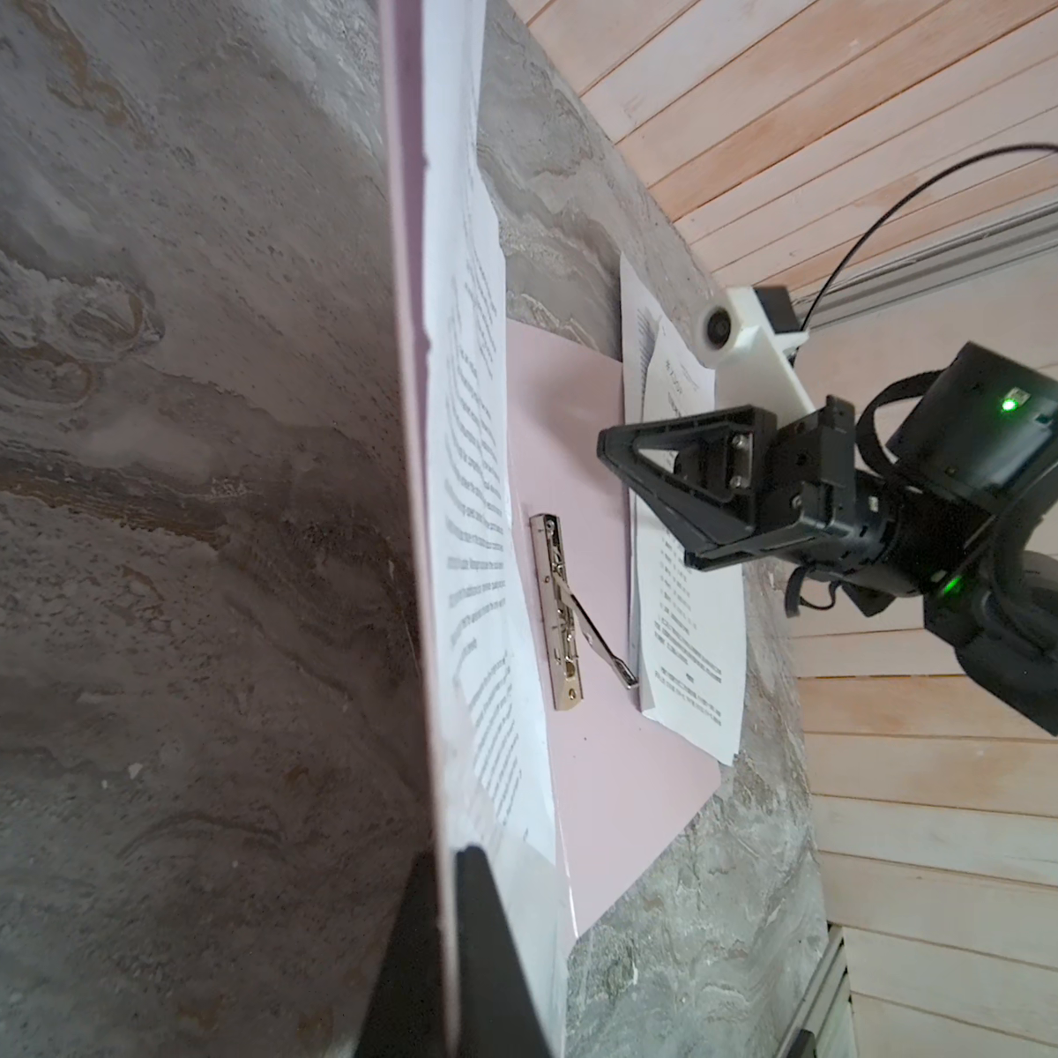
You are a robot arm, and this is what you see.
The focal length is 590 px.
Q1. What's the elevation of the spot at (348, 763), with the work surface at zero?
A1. 0 mm.

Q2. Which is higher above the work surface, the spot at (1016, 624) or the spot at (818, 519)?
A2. The spot at (1016, 624).

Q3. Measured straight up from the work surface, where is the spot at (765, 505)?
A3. 105 mm.

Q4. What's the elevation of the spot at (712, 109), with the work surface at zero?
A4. 61 mm.

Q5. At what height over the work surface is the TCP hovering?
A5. 105 mm.

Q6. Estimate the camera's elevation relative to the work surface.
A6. 174 mm.

